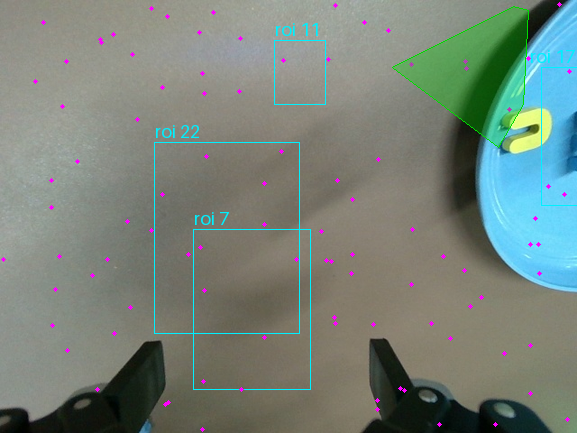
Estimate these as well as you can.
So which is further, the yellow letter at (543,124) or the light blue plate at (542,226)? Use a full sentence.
Comparing how far the yellow letter at (543,124) and the light blue plate at (542,226) are from the camera, the farther is the light blue plate.

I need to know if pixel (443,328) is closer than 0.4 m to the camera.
Yes.

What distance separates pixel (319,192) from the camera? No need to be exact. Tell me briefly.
The distance from the camera to pixel (319,192) is 0.22 m.

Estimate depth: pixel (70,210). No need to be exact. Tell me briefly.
The range from the camera to pixel (70,210) is 0.21 m.

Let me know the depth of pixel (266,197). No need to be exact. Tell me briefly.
The distance between the lens and pixel (266,197) is 0.22 m.

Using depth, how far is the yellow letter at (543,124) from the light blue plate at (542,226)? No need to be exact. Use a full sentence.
Measured point to point, the yellow letter at (543,124) and the light blue plate at (542,226) are 0.07 m apart.

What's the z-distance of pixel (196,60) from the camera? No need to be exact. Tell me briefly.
Pixel (196,60) lies at roughly 0.18 m from the camera.

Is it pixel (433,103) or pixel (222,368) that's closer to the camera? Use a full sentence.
Out of pixel (433,103) and pixel (222,368), closest to the camera is pixel (433,103).

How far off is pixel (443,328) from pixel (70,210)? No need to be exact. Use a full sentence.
In the real scene, pixel (70,210) and pixel (443,328) are separated by 0.28 m, point to point.

